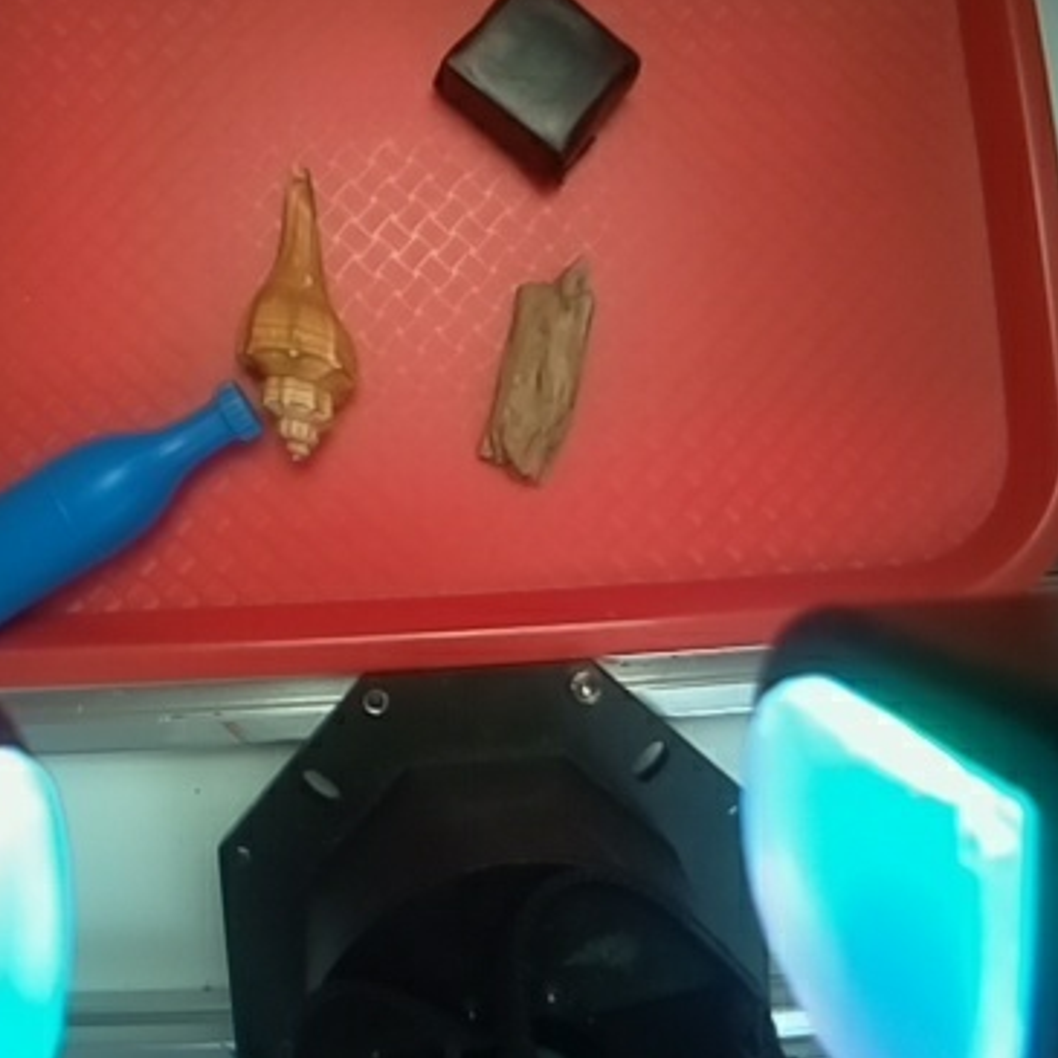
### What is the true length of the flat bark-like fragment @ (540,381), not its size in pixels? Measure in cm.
6.3

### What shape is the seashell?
It is a spindle-like spiral, with a long narrow tip at one end and a short stepped spire at the other.

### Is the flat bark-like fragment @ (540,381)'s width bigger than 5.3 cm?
No

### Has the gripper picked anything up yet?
No, nothing is held between its fingers.

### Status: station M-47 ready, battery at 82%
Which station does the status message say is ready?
M-47

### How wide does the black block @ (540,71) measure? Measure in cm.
4.6

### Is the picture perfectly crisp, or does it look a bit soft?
A bit soft

